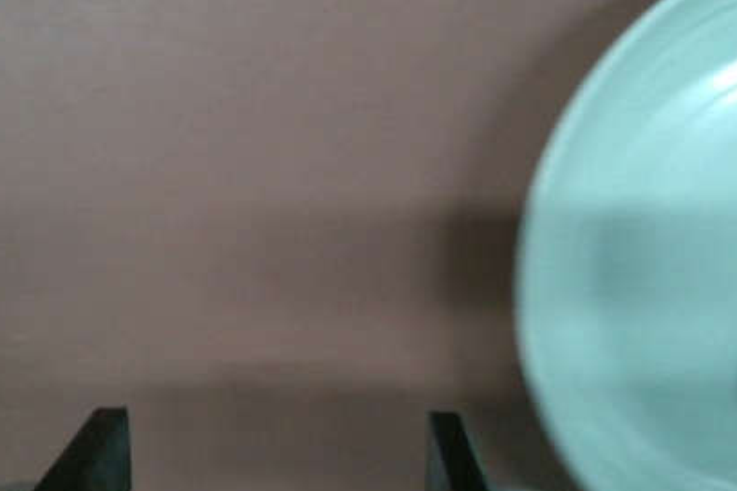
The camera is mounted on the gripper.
In the image seen by the wrist camera, must the arm shift upward or downward to aim at the mint green plate located at (727, 145)? Answer: up
Give me the depth of the mint green plate located at (727, 145). Roughly is fine. Answer: about 8 inches
Work out how far left or right the mint green plate located at (727, 145) is from the claw. Roughly is fine. Answer: right by 5 inches
